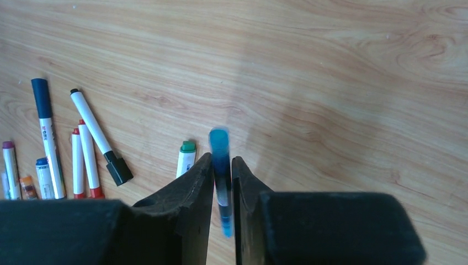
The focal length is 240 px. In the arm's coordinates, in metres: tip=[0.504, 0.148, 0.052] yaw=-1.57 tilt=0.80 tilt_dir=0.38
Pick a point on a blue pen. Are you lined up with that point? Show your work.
Blue pen: pixel (218, 136)
Where the gripper would land, going straight down: (239, 148)
Offset right in the picture ≈ 0.013 m (measured in the arm's xy plane; from this camera angle, the point appears left of the landing spot)
Offset up in the picture ≈ 0.020 m
Picture right, in the arm's axes = (cos(yaw), sin(yaw)) = (cos(-1.57), sin(-1.57)) = (0.001, -1.000)
Picture up, in the arm's axes = (-sin(yaw), cos(yaw)) = (1.000, 0.001)
Move = offset right × picture right + offset up × picture up = 0.013 × (0.001, -1.000) + 0.020 × (1.000, 0.001) = (0.020, -0.013) m
Goal = tip + move = (0.504, 0.148) + (0.020, -0.013) = (0.524, 0.135) m
Distance to move = √(0.020² + (-0.013)²) = 0.024 m
Lined up (within 0.02 m)? 0.024 ≥ 0.02, so no
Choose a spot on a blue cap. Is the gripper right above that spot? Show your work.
Blue cap: pixel (40, 83)
Where the gripper would land, going straight down: (239, 148)
Offset right in the picture ≈ -0.218 m
Offset up in the picture ≈ 0.055 m
Picture right, in the arm's axes = (cos(yaw), sin(yaw)) = (cos(-1.57), sin(-1.57)) = (0.001, -1.000)
Picture up, in the arm's axes = (-sin(yaw), cos(yaw)) = (1.000, 0.001)
Move = offset right × picture right + offset up × picture up = -0.218 × (0.001, -1.000) + 0.055 × (1.000, 0.001) = (0.055, 0.218) m
Goal = tip + move = (0.504, 0.148) + (0.055, 0.218) = (0.559, 0.366) m
Distance to move = √(0.055² + 0.218²) = 0.225 m
Lined up (within 0.02 m)? 0.225 ≥ 0.02, so no
